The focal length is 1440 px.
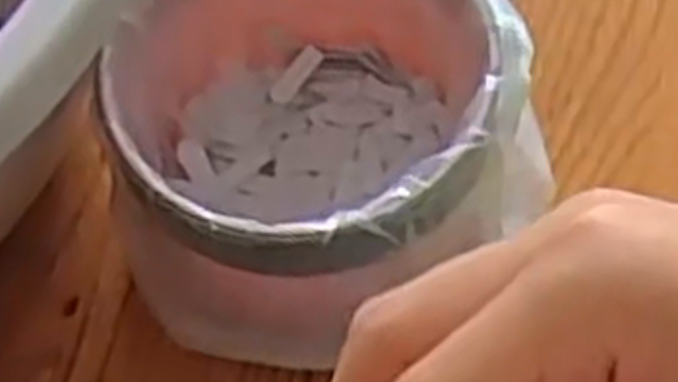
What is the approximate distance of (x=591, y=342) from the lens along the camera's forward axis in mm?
213

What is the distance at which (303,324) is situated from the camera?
447 mm

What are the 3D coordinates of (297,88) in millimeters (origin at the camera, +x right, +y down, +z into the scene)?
(-14, -35, 490)

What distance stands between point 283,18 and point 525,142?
91 millimetres

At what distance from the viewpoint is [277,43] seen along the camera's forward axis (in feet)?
1.60

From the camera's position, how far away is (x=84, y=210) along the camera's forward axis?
0.48m

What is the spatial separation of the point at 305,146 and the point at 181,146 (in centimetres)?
4.1

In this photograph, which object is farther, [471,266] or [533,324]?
[471,266]

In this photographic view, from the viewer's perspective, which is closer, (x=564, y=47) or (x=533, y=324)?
(x=533, y=324)

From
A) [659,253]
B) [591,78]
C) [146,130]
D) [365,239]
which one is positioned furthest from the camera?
[591,78]

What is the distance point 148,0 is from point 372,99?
0.09 m

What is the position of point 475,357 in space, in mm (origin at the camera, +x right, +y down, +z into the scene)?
(20, 25, 216)

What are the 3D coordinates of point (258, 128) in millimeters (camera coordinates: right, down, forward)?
(-27, -21, 485)

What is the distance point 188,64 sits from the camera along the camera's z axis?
0.49 meters

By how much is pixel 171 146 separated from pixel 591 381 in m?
0.27

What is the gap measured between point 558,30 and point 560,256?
303 millimetres

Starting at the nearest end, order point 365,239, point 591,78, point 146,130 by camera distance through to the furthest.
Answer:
point 365,239
point 146,130
point 591,78

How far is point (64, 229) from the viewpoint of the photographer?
47.5cm

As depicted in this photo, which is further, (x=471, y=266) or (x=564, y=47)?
(x=564, y=47)

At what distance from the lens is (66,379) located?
0.45 m

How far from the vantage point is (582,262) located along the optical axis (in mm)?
215

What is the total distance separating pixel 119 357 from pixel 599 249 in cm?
26.5

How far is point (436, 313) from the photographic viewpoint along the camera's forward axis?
0.779 feet
